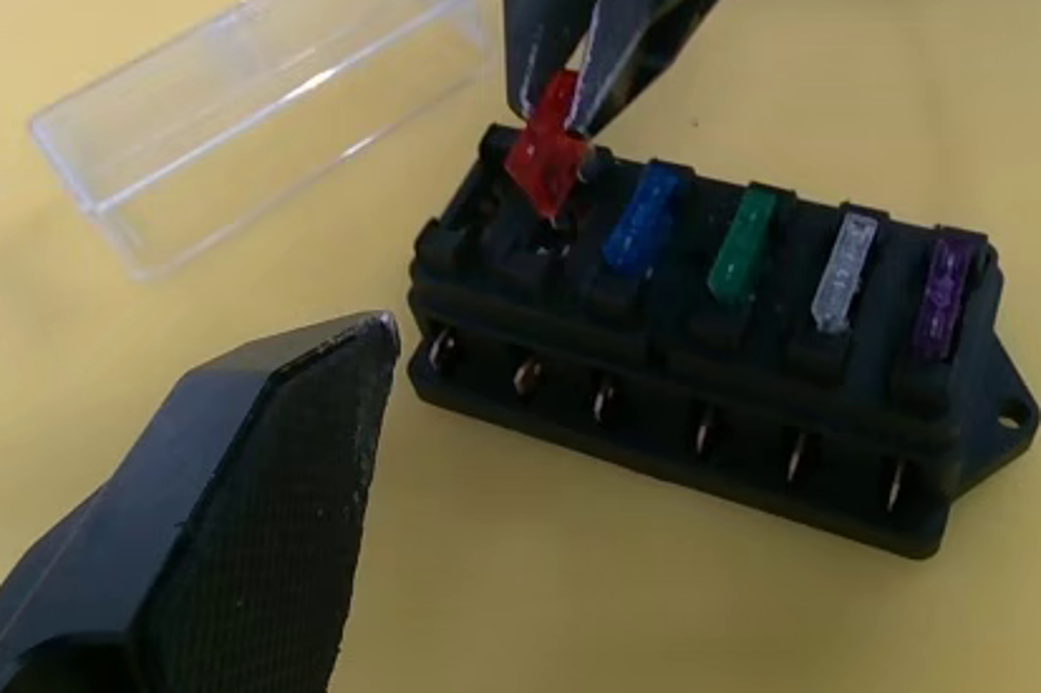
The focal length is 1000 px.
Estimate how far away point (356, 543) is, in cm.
9.0
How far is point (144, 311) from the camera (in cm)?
20.0
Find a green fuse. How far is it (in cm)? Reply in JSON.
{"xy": [734, 265], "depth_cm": 15.8}
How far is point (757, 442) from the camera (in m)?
0.165
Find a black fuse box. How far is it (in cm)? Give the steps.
Location: (843, 434)
Edge pixels: (422, 233), (1036, 425)
Span in the image = √((1036 - 422)² + (425 - 233)²) = 643 px
Real span ≈ 10.8 cm
Distance from the camera = focal length × real span / span in the image = 1000 × 10.8 / 643 = 16.8 cm
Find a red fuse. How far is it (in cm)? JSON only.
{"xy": [545, 157], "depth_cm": 15.7}
